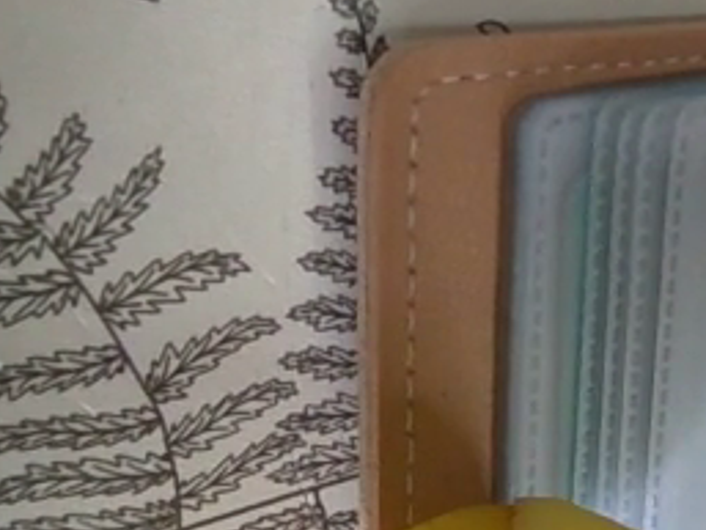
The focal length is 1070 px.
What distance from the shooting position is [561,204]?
9.1 centimetres

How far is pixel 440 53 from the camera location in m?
0.085

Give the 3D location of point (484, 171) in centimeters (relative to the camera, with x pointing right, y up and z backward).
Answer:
(1.1, 0.8, -8.9)

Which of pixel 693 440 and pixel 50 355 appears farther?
pixel 693 440

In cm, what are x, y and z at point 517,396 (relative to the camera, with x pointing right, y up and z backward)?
(1.5, -1.2, -9.6)

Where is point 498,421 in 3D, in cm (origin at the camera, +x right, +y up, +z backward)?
(1.3, -1.4, -9.6)

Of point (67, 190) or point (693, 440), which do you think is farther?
point (693, 440)

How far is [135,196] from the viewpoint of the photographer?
81mm

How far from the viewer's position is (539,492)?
10.0 centimetres

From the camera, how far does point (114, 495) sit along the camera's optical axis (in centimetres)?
8.8

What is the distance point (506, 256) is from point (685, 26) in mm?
28

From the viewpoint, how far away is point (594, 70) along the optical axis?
91 mm

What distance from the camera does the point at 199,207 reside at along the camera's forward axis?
0.084m

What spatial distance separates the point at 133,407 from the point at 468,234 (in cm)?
3.0

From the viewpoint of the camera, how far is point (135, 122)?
3.13 inches

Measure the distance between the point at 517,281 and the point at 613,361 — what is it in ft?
0.043

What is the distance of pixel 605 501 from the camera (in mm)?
103

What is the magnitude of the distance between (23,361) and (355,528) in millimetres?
35

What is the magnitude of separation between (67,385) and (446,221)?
0.032 m
